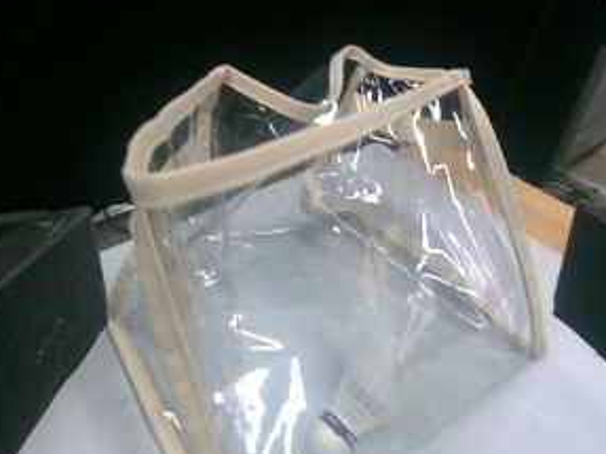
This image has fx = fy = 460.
How far would I have to move to get from the shuttlecock at 357,389 to the point at 366,207 in a straight line? In inches, please. Tell me briefly. About 6.6 in.
How far is the point at 144,186 to the point at 161,349? In inches, please. Tell me briefly. Roughly 2.3 in.
Check if the shuttlecock at 357,389 is closer to camera than the point at 199,34. Yes
the depth at the point at 366,207? In inches, please. Tell me briefly. Looks like 16.4 in.
depth of the point at 402,205
In inches, please. Tell me briefly. Somewhere near 16.3 in.
Tell me whether the point at 497,357 is closer to the camera than the point at 161,349. No
